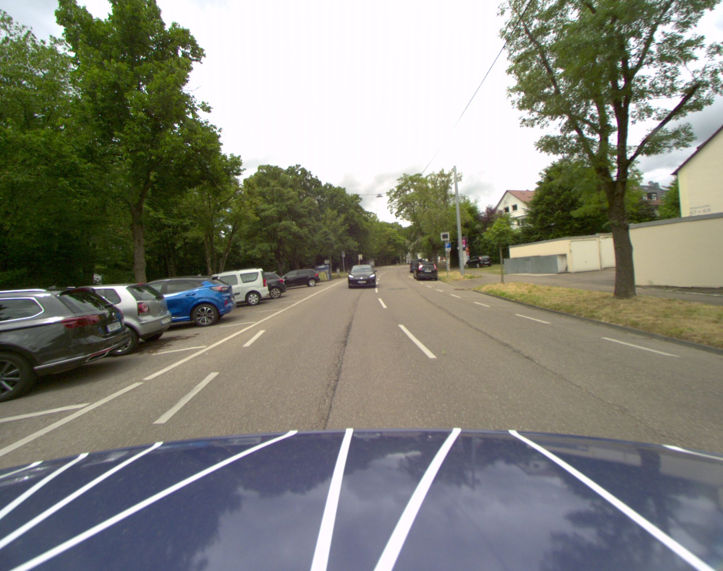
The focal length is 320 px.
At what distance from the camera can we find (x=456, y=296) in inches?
604

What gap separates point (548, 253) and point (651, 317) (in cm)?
1739

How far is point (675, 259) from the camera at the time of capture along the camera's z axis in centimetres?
1189

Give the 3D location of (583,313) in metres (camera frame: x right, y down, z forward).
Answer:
(5.92, 0.73, 8.77)

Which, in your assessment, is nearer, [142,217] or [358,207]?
[142,217]

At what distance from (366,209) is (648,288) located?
54.2 metres

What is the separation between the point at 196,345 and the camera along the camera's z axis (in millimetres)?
7181

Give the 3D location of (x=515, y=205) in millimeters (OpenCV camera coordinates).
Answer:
(26378, -13855, 55084)

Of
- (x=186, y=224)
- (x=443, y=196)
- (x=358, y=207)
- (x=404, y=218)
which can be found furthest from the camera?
(x=358, y=207)

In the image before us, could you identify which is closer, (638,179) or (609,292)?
(638,179)

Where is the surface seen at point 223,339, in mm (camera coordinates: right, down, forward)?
(-3285, 1267, 7489)

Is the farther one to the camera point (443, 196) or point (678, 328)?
point (443, 196)

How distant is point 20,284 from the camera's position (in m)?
12.8

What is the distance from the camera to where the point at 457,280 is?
24879 mm

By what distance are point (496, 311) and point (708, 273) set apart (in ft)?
24.0

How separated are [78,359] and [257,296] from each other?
32.0ft

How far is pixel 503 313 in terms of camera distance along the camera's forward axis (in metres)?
10.3

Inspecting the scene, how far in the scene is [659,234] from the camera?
12.2 m

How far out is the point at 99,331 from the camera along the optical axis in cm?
481

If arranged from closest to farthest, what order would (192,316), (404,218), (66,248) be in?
(192,316), (66,248), (404,218)

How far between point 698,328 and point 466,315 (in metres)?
4.89

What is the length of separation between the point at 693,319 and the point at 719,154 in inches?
1231

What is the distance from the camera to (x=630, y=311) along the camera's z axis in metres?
8.04
